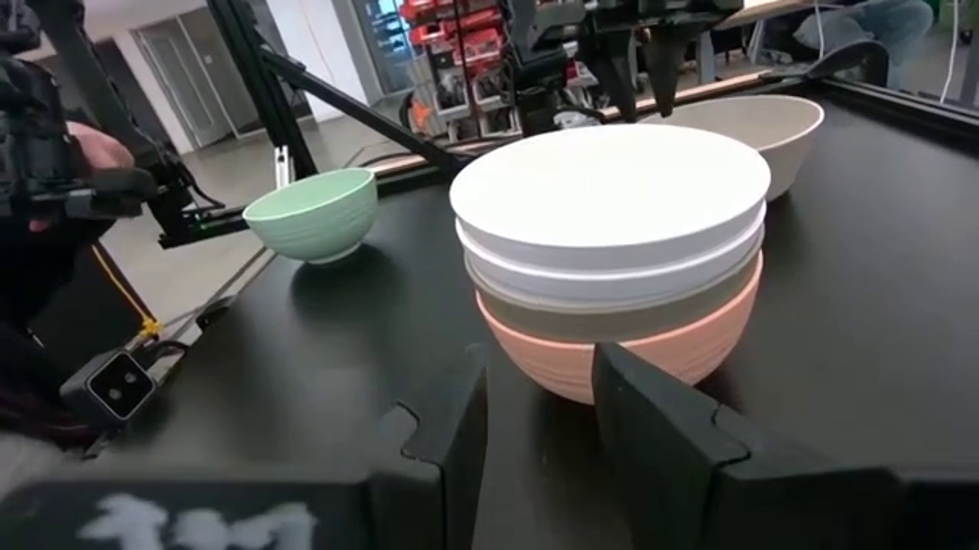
Of the salmon-orange bowl @ column 689, row 350 and the mint green bowl @ column 311, row 220, the shallower in depth is the salmon-orange bowl.
In reality, the mint green bowl @ column 311, row 220 is 12.8 cm wide.
The distance from the mint green bowl @ column 311, row 220 to the salmon-orange bowl @ column 689, row 350 is 40.5 cm.
